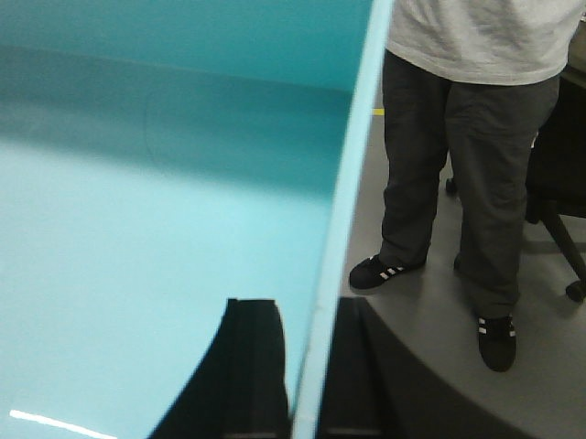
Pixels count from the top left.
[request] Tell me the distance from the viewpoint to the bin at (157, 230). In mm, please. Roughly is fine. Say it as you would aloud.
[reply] Two hundred twenty-eight millimetres.
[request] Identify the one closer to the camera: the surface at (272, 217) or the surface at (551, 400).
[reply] The surface at (272, 217).
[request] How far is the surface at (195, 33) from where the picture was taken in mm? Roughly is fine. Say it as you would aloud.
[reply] Two hundred thirty-nine millimetres.
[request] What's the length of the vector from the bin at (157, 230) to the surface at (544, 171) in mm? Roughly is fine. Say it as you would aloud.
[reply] One thousand one hundred seventy-five millimetres.
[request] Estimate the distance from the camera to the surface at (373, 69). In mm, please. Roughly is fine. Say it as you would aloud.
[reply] One hundred sixteen millimetres.
